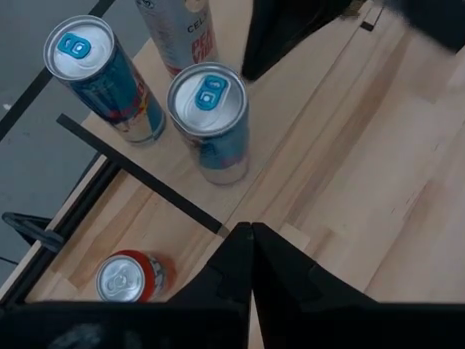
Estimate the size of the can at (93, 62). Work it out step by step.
Actual span ≈ 13.0 cm
Edge pixels: (57, 26), (161, 130)
Span in pixels = √((161 − 57)² + (130 − 26)²) = 147 px
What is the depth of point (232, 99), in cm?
20.5
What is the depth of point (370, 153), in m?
0.467
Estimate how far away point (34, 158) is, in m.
1.449
